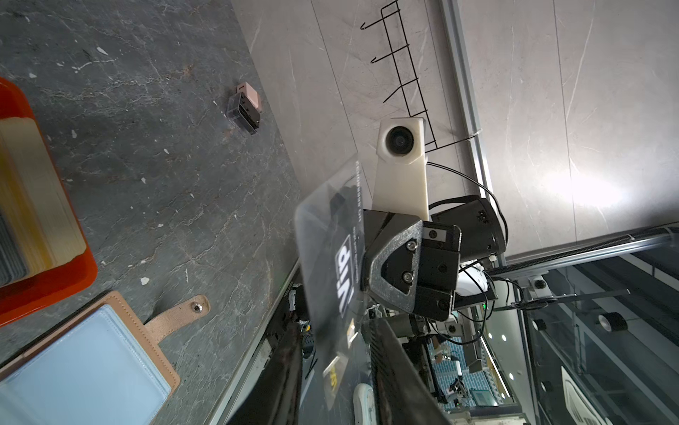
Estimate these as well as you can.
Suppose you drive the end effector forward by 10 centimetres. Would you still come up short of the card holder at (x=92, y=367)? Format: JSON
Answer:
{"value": false}
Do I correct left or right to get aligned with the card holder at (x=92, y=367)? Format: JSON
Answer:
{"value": "left"}
